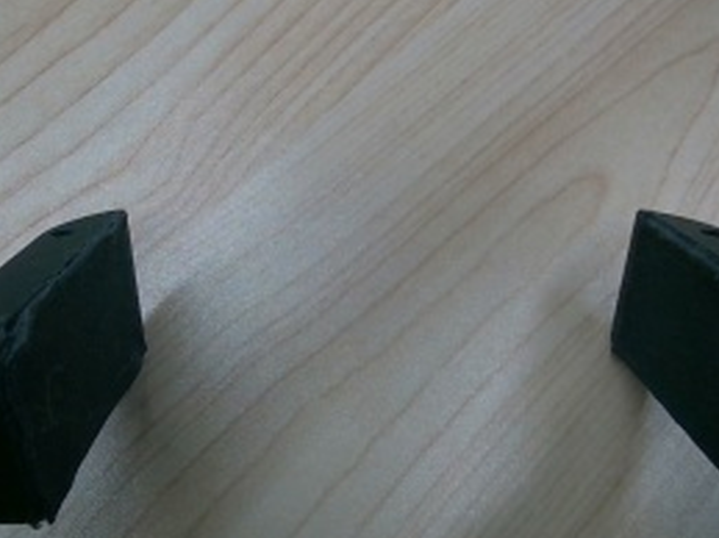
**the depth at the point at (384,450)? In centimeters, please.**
9.9 centimeters

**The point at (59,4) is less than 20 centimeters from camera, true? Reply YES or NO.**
YES

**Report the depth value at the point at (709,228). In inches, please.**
3.5 inches

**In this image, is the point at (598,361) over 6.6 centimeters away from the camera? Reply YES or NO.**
YES

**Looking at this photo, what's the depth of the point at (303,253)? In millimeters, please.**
112 millimeters

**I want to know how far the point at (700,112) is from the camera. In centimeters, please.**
12.9 centimeters

